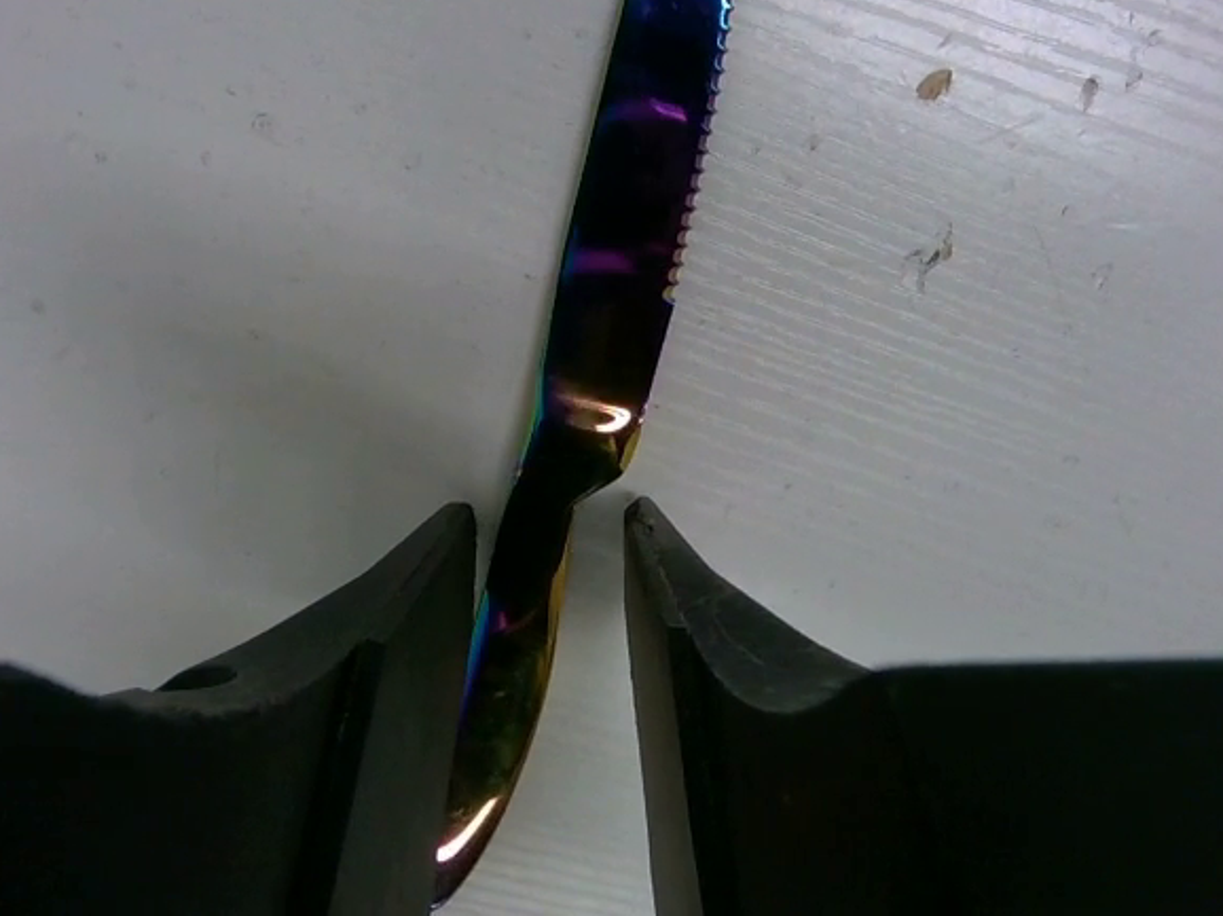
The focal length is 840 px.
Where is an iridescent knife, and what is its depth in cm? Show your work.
Pixel: (627, 218)
Endpoints: (538, 389), (645, 414)
Apparent size = √((645 - 538)² + (414 - 389)²) = 110 px
Actual size ≈ 1.9 cm
Depth = focal length · actual size / apparent size = 840 · 1.9 / 110 = 14.5 cm
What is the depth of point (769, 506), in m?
0.149
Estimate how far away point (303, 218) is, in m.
0.137
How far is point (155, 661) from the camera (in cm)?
15.9
